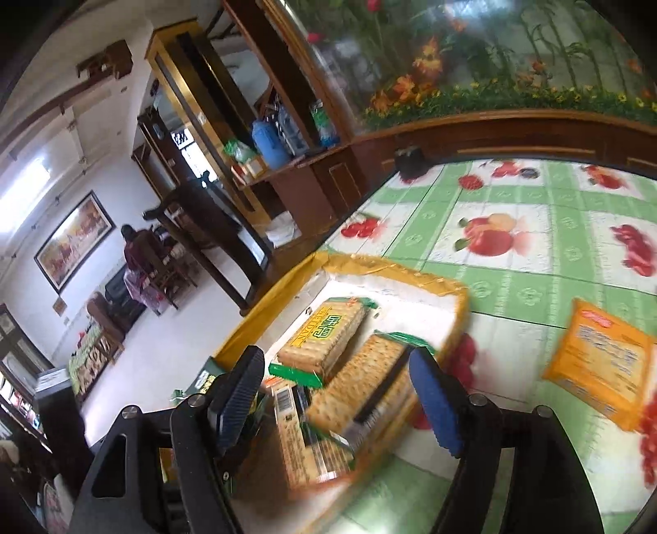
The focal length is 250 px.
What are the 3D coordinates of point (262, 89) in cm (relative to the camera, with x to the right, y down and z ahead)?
(-123.5, -330.1, 325.4)

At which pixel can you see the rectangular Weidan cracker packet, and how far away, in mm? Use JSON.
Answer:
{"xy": [324, 341], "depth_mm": 202}

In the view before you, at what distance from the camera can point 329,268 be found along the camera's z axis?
0.951 feet

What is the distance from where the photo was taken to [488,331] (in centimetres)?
17.7

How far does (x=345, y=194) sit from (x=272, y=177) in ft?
1.652

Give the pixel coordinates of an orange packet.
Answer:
[599, 362]

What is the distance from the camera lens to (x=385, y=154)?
45.69 inches

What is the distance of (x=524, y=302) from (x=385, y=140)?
117.8cm

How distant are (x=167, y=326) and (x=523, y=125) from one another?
346.2 centimetres

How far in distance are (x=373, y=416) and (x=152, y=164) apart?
5.011 meters

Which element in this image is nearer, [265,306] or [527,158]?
[265,306]

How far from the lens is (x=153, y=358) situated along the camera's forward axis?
211.2 cm

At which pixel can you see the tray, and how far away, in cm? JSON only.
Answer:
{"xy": [393, 267], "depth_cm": 22.9}

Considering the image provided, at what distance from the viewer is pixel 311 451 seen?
0.148 meters

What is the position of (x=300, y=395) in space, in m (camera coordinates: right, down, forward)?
(-0.028, 0.091, 0.190)

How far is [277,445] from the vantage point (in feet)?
0.532

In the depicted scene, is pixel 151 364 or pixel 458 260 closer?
pixel 458 260

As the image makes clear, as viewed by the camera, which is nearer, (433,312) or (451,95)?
(433,312)

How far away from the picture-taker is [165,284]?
2.684 m

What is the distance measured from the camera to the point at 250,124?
5.633 feet
